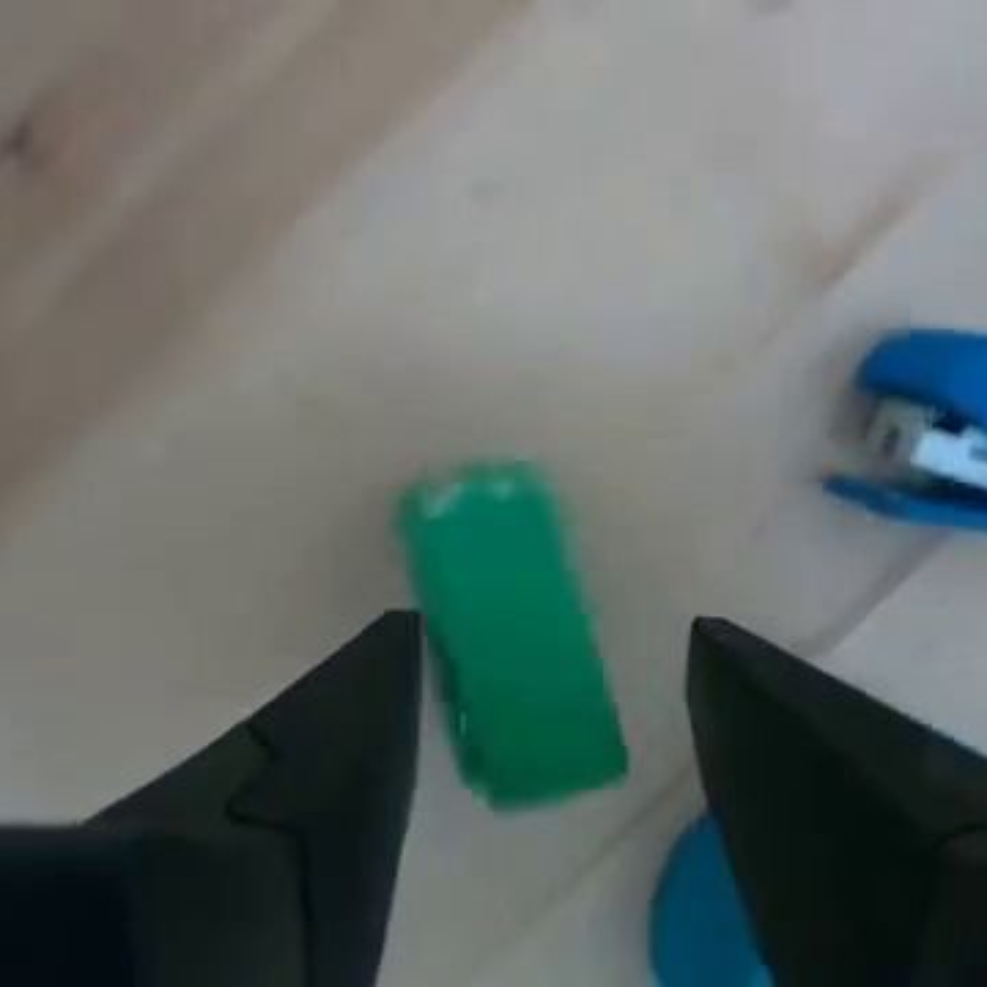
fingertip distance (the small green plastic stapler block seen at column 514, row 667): 10 millimeters
